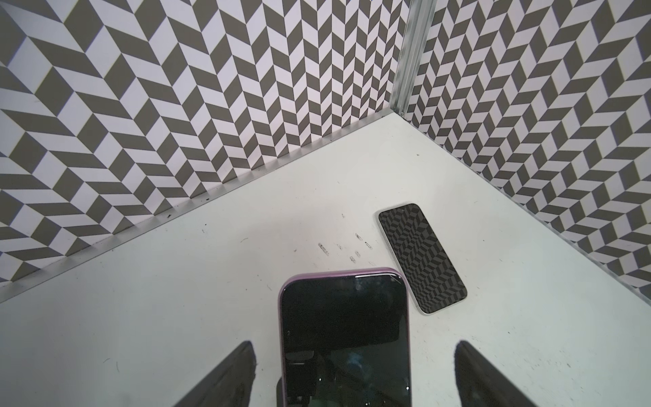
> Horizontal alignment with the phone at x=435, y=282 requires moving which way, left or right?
right
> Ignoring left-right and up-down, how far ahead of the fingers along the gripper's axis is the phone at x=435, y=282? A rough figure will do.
~7in
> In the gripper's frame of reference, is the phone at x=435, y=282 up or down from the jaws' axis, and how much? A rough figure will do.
5in down
